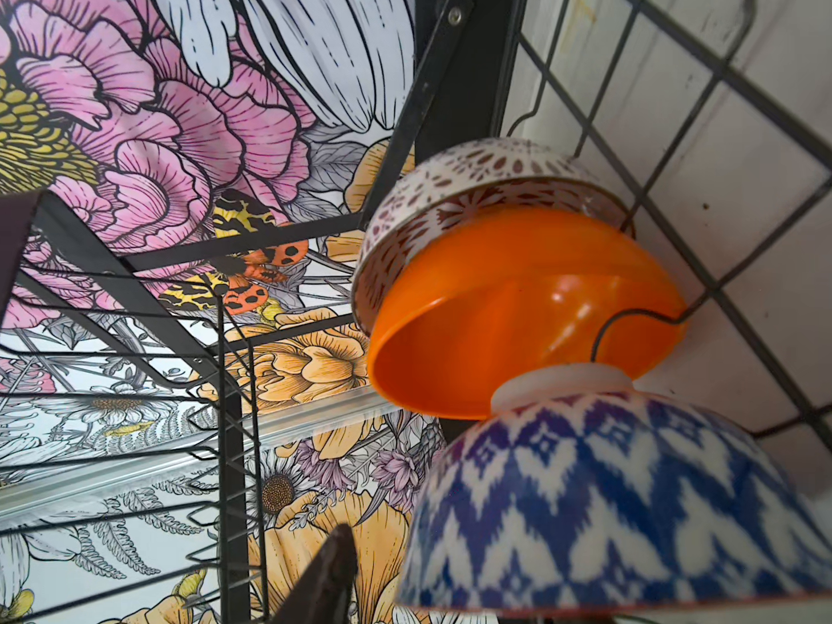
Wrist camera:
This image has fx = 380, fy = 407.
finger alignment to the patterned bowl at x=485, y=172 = right 0.016 metres and up 0.074 metres
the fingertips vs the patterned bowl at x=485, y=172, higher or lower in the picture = lower
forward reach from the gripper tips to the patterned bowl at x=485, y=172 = 0.063 metres
